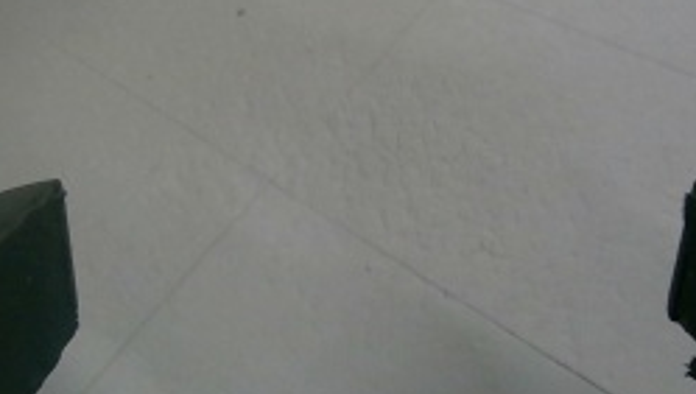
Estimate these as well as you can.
Operator: So how far away from us is the surface at (275, 305) in this picture? (Unit: centimeters)
Robot: Approximately 15.0cm
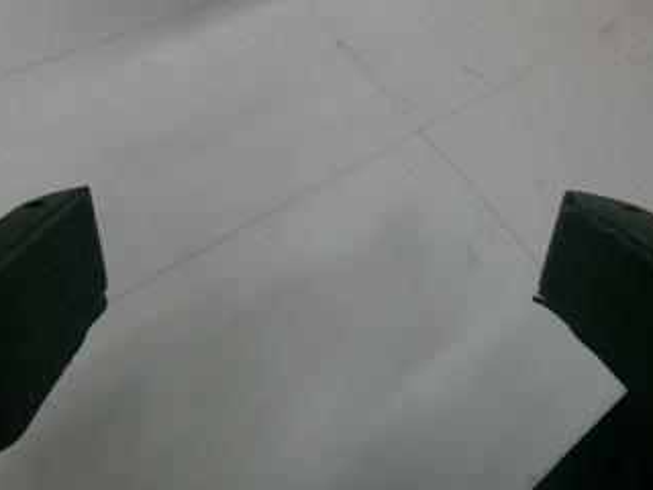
Operator: So how far away from us is the surface at (325, 125) in this picture? (Unit: centimeters)
Robot: Approximately 16.2cm
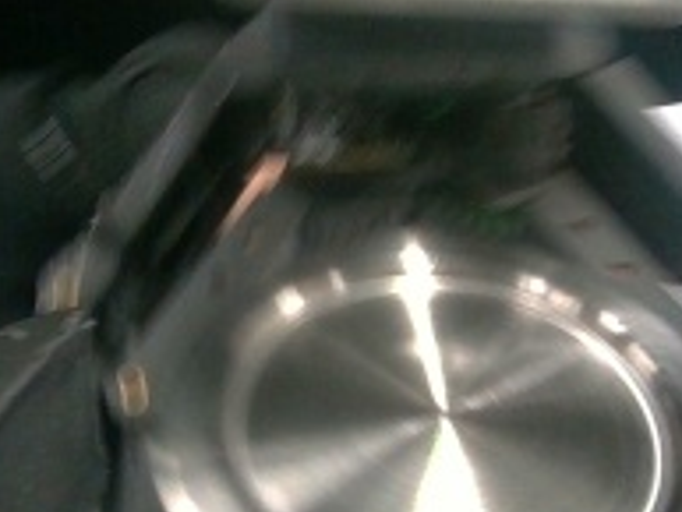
Operator: So how far away from us is the surface at (47, 333) in this picture? (Unit: centimeters)
Robot: Approximately 8.5cm
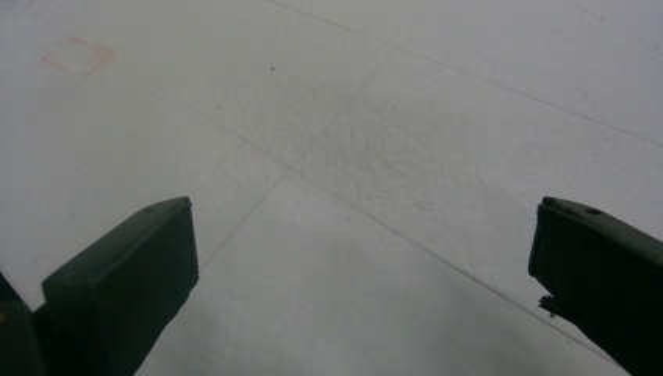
Operator: So how far away from us is the surface at (272, 279) in this picture? (Unit: centimeters)
Robot: Approximately 13.3cm
